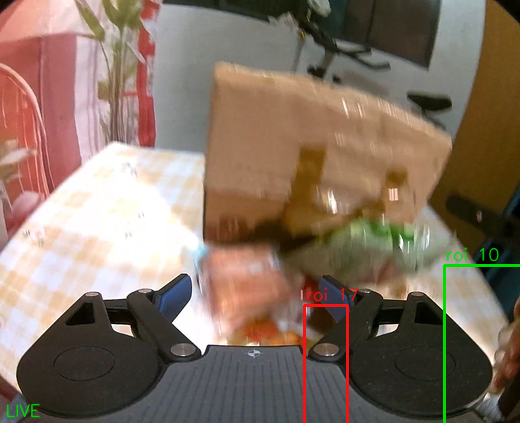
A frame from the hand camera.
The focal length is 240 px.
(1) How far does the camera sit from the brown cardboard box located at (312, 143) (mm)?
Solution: 230 mm
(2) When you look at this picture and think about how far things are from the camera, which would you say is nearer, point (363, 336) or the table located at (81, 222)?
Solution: point (363, 336)
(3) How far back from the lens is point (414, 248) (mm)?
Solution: 207 mm
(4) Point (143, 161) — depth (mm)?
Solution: 478 mm
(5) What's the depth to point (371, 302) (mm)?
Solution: 85 mm
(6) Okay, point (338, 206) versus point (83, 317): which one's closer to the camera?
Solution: point (83, 317)
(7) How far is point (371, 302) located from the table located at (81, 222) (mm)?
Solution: 388 mm
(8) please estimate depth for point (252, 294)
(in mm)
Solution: 225 mm
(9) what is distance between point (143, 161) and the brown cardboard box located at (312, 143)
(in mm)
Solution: 391 mm
